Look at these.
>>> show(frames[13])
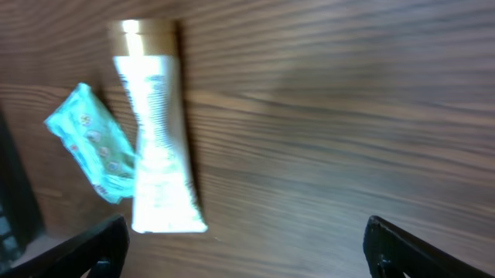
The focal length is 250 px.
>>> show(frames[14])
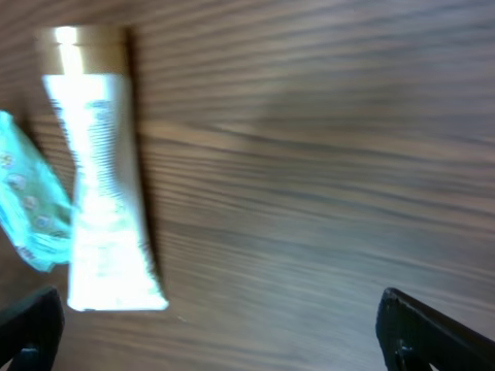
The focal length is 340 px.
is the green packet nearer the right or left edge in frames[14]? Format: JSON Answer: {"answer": "left"}
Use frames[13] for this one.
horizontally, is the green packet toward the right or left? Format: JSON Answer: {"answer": "left"}
